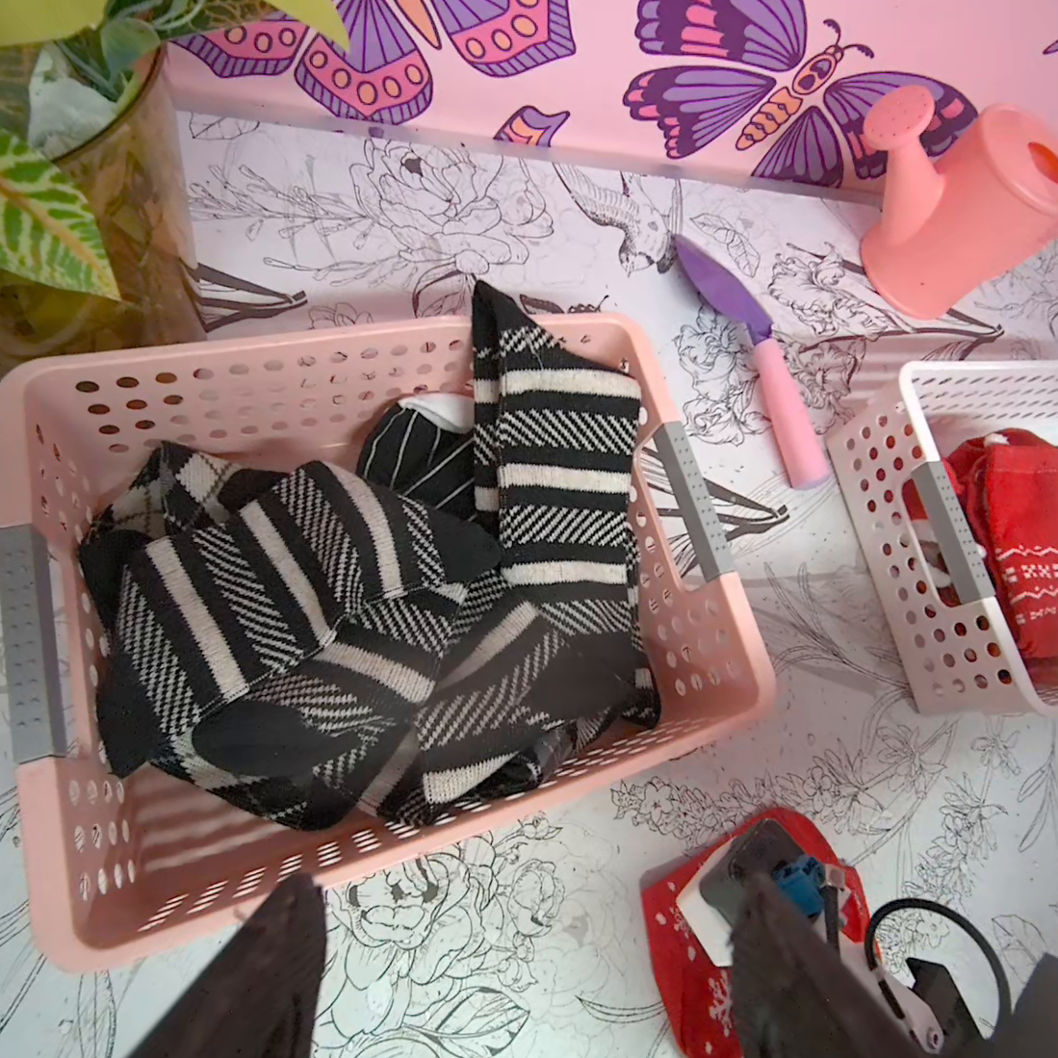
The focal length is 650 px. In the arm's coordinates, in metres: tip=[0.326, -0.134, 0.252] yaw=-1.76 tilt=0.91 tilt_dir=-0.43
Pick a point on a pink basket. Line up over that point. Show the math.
Pink basket: pixel (149, 863)
Where the gripper would land: (402, 870)
Offset right in the picture ~ -0.097 m
Offset up in the picture ~ 0.002 m
Picture right, in the arm's axes = (cos(yaw), sin(yaw)) = (cos(-1.76), sin(-1.76)) = (-0.188, -0.982)
Picture up, in the arm's axes = (-sin(yaw), cos(yaw)) = (0.982, -0.188)
Move = offset right * picture right + offset up * picture up = -0.097 * (-0.188, -0.982) + 0.002 * (0.982, -0.188) = (0.020, 0.095) m
Target = tip + move = (0.326, -0.134) + (0.020, 0.095) = (0.346, -0.039) m
Length of the move = sqrt(0.020**2 + 0.095**2) = 0.097 m
Lined up already (within 0.02 m)? 0.097 >= 0.02, so no
